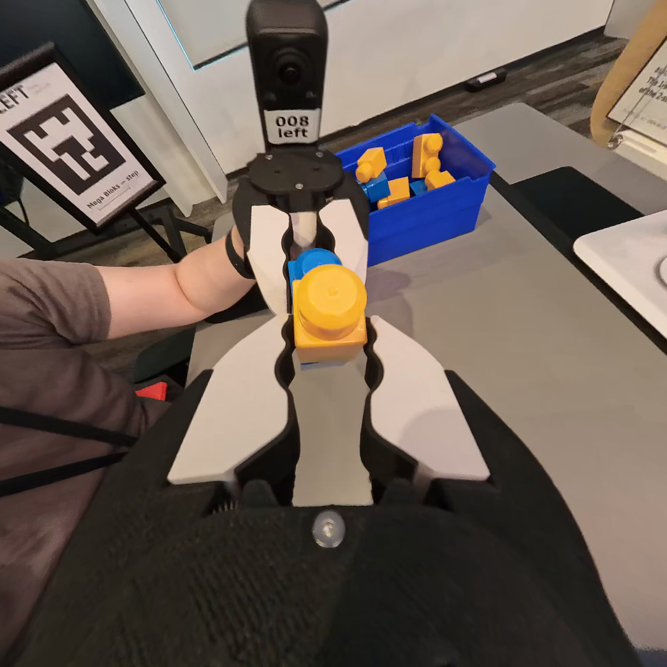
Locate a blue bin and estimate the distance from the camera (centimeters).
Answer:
(426, 223), 41.1 centimeters

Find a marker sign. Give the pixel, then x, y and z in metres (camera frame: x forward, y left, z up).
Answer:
(68, 151), at (0.664, 0.628, 0.431)

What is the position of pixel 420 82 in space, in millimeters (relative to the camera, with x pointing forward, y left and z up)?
(2323, -722, 2087)

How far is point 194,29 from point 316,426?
291.0cm

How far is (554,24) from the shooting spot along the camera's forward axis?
2.17 meters

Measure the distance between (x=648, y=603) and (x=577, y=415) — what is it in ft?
0.45

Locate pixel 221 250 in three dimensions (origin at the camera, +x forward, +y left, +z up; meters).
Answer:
(0.387, 0.155, 0.115)

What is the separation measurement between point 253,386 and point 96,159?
0.96 metres

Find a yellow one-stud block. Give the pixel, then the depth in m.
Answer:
[326,324], 0.103 m

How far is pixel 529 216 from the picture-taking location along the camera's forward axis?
0.43m

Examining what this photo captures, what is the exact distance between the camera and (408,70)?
2.26m

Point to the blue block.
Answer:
[312,263]

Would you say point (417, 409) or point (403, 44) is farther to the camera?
point (403, 44)

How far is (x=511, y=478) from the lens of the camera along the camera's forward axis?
6.2 cm

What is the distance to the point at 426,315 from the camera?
38.6cm

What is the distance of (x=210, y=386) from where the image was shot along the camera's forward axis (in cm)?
8.7

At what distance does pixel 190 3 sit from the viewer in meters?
1.86

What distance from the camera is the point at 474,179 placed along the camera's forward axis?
1.335 ft

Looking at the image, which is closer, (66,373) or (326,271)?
(326,271)

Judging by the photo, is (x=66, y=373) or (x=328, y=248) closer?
(x=328, y=248)

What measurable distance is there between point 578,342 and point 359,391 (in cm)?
25.2
